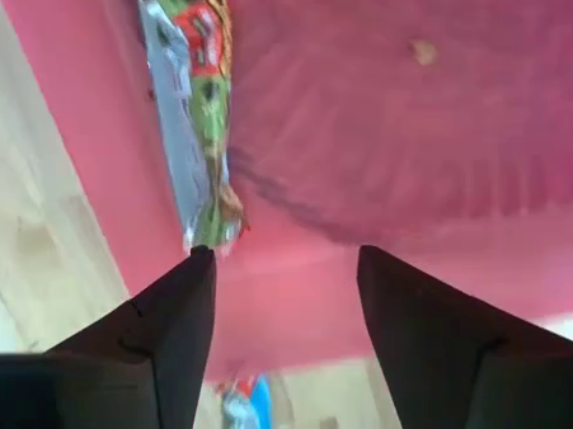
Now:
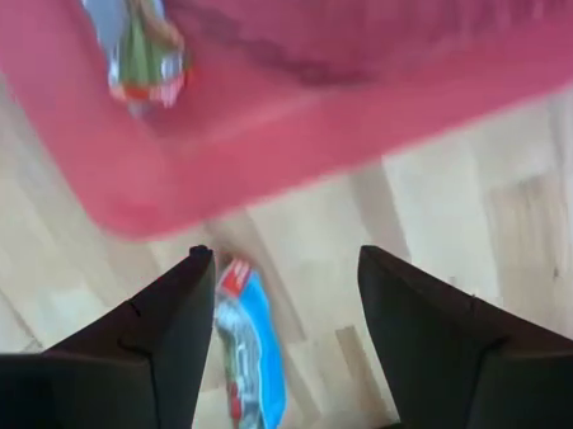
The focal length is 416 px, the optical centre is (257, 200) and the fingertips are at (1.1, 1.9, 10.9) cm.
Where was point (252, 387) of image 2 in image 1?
out of view
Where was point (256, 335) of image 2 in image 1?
[256, 424]
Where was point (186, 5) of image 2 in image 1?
[247, 171]
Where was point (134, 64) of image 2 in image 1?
[208, 232]
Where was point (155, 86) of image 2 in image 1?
[219, 246]
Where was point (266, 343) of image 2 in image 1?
[263, 427]
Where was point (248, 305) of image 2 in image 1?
[255, 403]
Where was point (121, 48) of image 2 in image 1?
[198, 220]
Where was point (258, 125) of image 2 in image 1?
[289, 265]
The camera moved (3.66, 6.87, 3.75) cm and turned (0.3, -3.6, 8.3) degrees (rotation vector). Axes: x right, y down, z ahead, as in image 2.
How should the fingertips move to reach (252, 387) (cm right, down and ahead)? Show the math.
Match in image 1: out of view, so can't triangulate
Depth by eye ≈ 24.7 cm
Right of the camera = (x - centre x) * depth / focal length = (252 - 257) * 24.7 / 416 = -0.3 cm
Down from the camera = (y - centre y) * depth / focal length = (387 - 200) * 24.7 / 416 = 11.1 cm
Offset = (right, down, depth) - fingertips = (-0.3, 11.1, 24.7) - (1.1, 1.9, 10.9) = (-1.4, 9.2, 13.8) cm
Would the fingertips close on that exact spot? no
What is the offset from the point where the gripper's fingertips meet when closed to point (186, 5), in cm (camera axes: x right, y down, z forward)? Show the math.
Match in image 1: (247, 171)
Lens distortion: small
Without the rotation = (247, 171) rotated by (-0.3, 3.6, -8.3) degrees = (269, 173)
Shift in y = 173 - 5 = 168 px
Pixels from centre = 173 - 200 = -27 px
Depth = (focal length * move down - pixels from centre * move ahead) / shift = (416 * 6.87 - (-27) * 3.75) / 168 = (2857.92 - (-101.25)) / 168 = 2959.17 / 168 = 17.6 cm
Right of the camera = (x - centre x) * depth / focal length = (186 - 257) * 17.6 / 416 = -3.0 cm
Down from the camera = (y - centre y) * depth / focal length = (5 - 200) * 17.6 / 416 = -8.3 cm
Offset = (right, down, depth) - fingertips = (-3.0, -8.3, 17.6) - (1.1, 1.9, 10.9) = (-4.1, -10.2, 6.7) cm
Would the fingertips close on that exact spot? no
